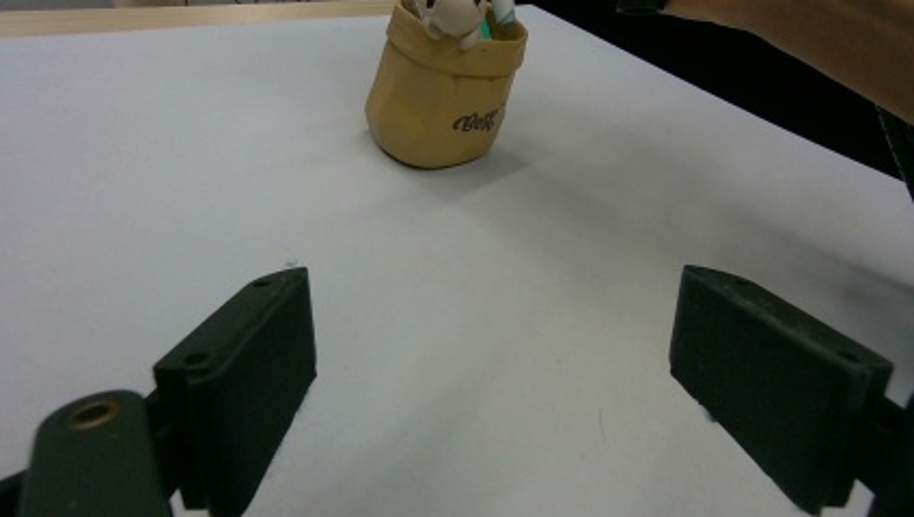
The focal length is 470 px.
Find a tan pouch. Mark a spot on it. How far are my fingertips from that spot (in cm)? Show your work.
Where the fingertips would meet: pixel (496, 289), depth: about 11.4 cm
Tan pouch: pixel (447, 98), depth: about 24.9 cm
Ahead = object depth - fingertip depth = 24.9 - 11.4 = 13.5 cm
Right of the fingertips: about -1.5 cm
Down from the fingertips: about -9.3 cm
Distance = sqrt(ahead^2 + right^2 + down^2) = sqrt(13.5^2 + (-1.5)^2 + (-9.3)^2) = 16.5 cm
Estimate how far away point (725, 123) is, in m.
0.46
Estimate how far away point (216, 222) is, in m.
0.21
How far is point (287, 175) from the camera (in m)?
0.25
